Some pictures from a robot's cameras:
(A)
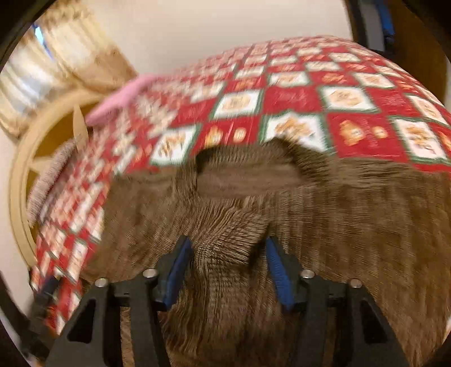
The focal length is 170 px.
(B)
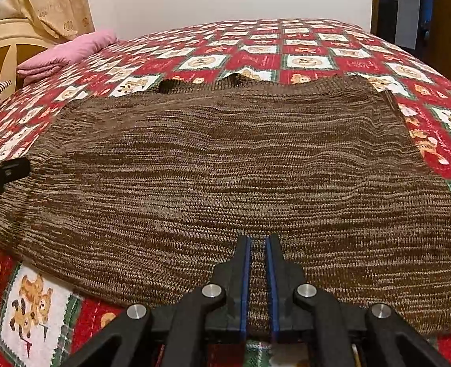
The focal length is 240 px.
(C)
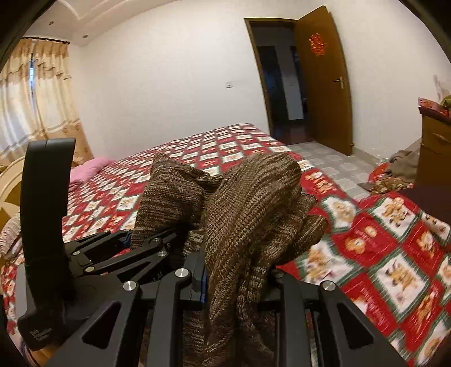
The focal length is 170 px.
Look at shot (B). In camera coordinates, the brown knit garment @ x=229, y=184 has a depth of 14.1 centimetres.
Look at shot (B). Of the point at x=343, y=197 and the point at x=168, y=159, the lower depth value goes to the point at x=343, y=197.
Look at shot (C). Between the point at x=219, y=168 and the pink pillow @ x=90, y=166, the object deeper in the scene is the pink pillow @ x=90, y=166.
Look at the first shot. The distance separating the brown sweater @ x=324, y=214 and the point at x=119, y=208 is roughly 23.9 centimetres.
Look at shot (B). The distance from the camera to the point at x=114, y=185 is 15.2 centimetres.
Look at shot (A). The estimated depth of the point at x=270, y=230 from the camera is 12.6 centimetres.
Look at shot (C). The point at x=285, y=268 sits 21.2 centimetres from the camera.
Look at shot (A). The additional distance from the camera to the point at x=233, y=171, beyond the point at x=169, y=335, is 8.0 centimetres.
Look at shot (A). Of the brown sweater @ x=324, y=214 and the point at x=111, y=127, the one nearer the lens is the brown sweater @ x=324, y=214.
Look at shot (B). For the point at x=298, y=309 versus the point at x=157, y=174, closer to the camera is the point at x=298, y=309.
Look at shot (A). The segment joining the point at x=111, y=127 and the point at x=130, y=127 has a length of 33.3 centimetres.
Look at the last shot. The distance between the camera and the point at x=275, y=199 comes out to 8.7 centimetres.
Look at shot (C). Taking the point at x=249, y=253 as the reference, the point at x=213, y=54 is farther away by 153.5 centimetres.
